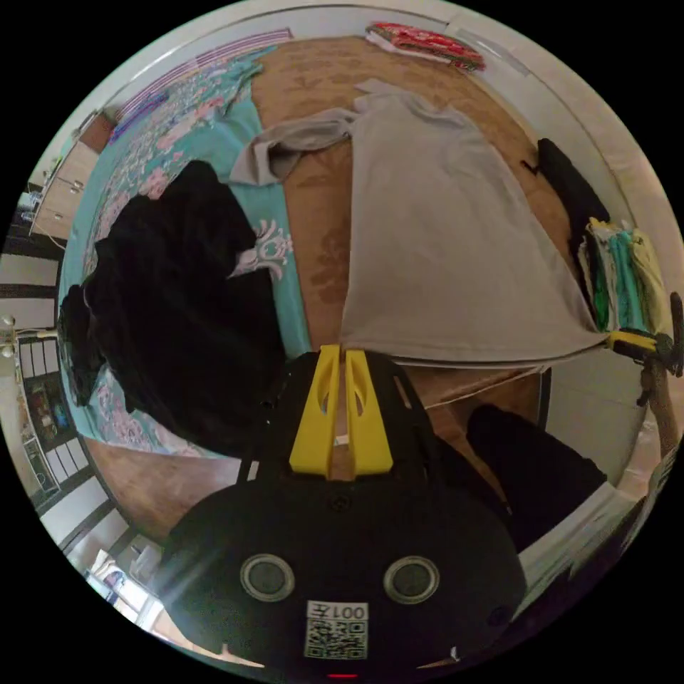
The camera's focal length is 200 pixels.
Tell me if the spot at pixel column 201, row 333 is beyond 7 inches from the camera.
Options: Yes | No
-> Yes
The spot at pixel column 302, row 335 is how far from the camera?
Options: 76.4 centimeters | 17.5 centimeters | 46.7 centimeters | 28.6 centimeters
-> 28.6 centimeters
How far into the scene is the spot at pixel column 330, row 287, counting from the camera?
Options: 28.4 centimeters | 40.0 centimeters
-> 28.4 centimeters
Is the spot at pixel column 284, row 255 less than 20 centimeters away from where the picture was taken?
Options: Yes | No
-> No
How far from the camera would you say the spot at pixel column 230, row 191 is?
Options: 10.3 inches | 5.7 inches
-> 10.3 inches
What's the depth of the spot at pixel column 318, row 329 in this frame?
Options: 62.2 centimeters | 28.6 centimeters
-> 28.6 centimeters
